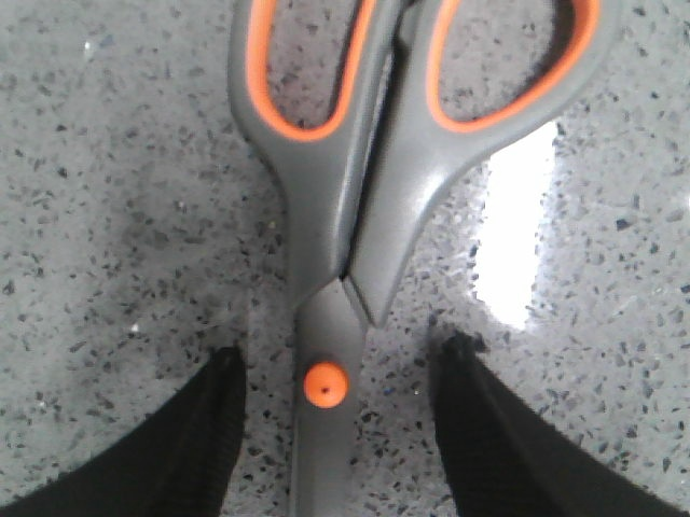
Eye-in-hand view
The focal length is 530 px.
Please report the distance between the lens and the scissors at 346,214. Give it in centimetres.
Around 11.9 centimetres.
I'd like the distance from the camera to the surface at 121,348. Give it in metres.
Around 0.131 metres.
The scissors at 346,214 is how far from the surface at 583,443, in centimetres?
Around 7.8 centimetres.
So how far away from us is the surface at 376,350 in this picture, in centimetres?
Around 12.9 centimetres.
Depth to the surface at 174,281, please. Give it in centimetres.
Around 13.0 centimetres.
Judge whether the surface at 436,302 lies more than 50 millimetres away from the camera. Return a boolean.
True
